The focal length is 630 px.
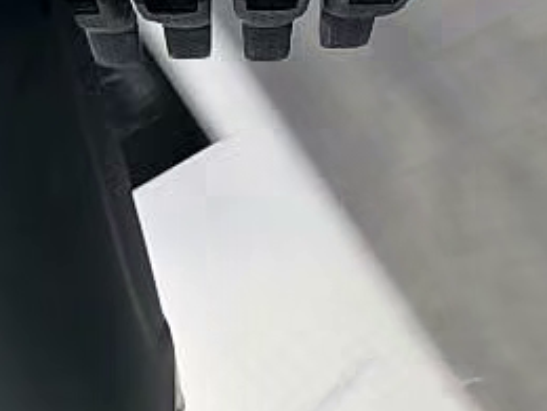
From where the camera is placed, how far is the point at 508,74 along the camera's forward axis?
0.797 meters

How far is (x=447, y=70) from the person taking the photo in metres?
0.848

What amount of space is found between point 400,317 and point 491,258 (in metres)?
0.201

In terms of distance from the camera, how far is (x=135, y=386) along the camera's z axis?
0.221 feet

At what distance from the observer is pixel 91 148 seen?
0.195 ft

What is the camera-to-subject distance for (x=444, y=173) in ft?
3.051

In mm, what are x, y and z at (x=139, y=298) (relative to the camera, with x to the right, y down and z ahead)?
(-15, 10, 69)

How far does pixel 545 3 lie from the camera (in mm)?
721

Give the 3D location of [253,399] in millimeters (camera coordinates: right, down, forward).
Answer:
(-30, 271, 901)

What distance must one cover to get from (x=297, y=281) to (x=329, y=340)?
0.101 meters

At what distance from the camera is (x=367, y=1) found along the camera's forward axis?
0.112m

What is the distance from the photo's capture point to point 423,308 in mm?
1100

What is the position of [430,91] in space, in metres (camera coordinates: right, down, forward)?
(0.212, -0.156, 0.880)

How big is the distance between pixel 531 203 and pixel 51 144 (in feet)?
2.896

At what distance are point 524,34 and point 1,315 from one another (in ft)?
2.621

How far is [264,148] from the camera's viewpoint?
103.8 centimetres
